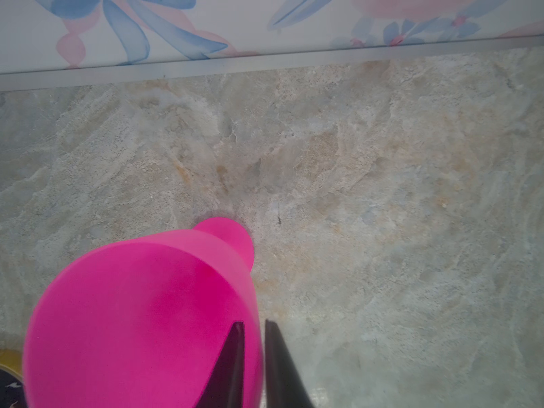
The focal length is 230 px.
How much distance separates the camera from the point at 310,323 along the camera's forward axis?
0.246m

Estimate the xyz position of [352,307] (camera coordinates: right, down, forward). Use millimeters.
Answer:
(83, 103, 250)

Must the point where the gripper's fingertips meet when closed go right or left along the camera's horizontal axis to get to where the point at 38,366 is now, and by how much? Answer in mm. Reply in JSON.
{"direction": "left", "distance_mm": 70}

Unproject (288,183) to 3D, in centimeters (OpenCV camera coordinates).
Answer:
(1.6, -2.1, 25.1)

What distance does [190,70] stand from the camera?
0.251 meters

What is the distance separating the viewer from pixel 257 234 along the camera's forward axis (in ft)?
0.809

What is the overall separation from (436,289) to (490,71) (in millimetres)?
231

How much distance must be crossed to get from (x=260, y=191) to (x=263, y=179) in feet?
0.043

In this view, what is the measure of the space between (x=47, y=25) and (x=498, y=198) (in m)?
0.489

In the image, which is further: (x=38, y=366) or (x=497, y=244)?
(x=497, y=244)

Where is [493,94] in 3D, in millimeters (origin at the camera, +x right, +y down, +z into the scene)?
(240, -112, 271)

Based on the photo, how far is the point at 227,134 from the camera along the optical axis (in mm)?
250

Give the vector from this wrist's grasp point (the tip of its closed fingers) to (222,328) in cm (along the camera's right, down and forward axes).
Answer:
(-1.7, 1.0, 2.3)

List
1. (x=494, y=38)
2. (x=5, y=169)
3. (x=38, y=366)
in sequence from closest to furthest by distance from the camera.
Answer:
(x=38, y=366)
(x=5, y=169)
(x=494, y=38)

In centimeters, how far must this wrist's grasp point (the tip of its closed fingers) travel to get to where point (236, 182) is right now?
17.3

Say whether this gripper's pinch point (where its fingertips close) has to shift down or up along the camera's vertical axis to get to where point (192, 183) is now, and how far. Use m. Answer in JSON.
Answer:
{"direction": "up", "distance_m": 0.071}

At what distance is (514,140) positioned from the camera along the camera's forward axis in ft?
0.886

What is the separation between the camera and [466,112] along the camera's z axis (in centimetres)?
26.8

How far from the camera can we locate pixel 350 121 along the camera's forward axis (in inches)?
10.20

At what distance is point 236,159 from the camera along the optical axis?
24.9 centimetres

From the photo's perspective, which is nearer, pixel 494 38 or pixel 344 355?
pixel 344 355

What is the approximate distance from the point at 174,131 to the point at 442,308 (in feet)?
1.110

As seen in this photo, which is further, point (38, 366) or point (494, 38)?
point (494, 38)

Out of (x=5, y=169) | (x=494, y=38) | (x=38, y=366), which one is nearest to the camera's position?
(x=38, y=366)

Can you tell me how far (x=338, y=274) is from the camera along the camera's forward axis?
0.250 meters

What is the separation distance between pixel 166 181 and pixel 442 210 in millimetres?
301

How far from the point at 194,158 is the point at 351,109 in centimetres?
18.1
